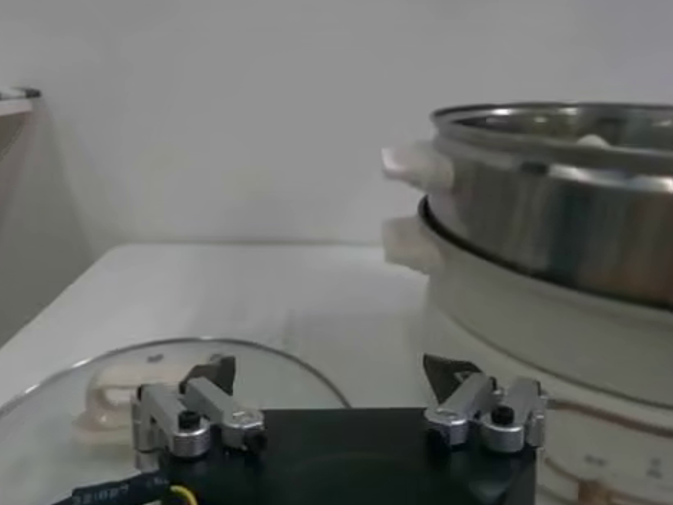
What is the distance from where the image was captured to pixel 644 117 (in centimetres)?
43.3

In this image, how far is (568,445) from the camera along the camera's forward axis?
0.282 m

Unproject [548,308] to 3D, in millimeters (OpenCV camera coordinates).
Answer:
(116, 31, 266)

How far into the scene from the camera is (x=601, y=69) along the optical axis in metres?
0.624

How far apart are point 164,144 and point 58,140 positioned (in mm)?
152

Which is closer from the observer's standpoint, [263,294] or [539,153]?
[539,153]

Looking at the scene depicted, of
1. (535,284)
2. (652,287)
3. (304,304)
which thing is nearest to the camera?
(652,287)

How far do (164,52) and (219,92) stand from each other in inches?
3.35

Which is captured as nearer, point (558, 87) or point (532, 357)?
point (532, 357)

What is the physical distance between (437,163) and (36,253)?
2.162 feet

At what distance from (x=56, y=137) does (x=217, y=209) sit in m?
0.245

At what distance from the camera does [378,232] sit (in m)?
0.703

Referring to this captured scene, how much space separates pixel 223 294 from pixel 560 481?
38.4 centimetres

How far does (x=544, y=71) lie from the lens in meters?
0.622

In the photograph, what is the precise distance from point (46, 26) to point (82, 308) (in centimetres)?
37.5

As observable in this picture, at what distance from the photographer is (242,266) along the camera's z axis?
623 mm

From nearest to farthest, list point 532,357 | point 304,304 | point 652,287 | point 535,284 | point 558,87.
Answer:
point 652,287
point 535,284
point 532,357
point 304,304
point 558,87

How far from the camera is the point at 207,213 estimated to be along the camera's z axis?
68.6cm

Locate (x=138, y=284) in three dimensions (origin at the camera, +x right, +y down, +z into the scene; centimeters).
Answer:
(-24.5, 3.9, 56.9)

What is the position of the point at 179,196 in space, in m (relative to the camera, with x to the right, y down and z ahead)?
(-0.230, -0.081, 0.674)

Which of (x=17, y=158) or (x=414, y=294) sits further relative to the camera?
(x=17, y=158)

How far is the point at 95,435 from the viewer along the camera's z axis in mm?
304

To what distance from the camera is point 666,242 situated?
0.734ft
